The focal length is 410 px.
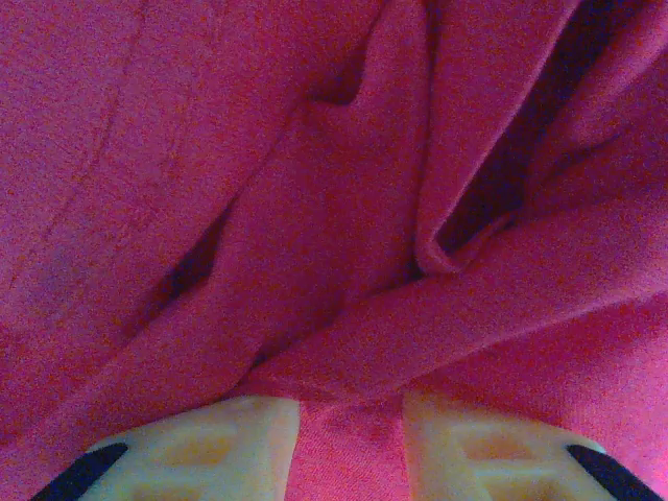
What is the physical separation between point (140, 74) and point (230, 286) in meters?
0.039

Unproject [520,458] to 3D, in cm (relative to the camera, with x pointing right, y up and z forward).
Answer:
(2.7, -3.1, 6.2)

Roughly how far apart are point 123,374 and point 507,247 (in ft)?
0.240

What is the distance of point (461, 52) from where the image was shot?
0.067 metres

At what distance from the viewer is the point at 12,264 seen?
71mm

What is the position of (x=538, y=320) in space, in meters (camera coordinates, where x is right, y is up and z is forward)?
(0.032, -0.011, 0.065)

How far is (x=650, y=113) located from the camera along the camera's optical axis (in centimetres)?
6.5

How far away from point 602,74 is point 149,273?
0.281ft

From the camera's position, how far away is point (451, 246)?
0.081 metres

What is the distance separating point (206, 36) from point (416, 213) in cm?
4.5

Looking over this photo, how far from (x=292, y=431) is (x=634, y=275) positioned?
0.212ft

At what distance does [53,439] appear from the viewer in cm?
7.9

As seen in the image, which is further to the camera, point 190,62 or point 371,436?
point 371,436

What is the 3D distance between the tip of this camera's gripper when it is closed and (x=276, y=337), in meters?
0.026

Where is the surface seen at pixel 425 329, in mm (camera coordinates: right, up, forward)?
(15, -13, 70)

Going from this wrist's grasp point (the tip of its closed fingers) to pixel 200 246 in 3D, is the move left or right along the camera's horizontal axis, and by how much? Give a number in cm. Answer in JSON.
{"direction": "left", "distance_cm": 2.8}

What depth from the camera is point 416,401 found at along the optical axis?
0.257 ft

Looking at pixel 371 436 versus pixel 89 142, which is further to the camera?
pixel 371 436

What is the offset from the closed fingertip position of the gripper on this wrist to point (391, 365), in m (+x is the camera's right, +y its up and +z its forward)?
(0.008, 0.015, -0.021)

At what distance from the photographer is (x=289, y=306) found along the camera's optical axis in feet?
0.266

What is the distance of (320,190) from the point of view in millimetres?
77

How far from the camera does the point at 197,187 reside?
7.3 centimetres
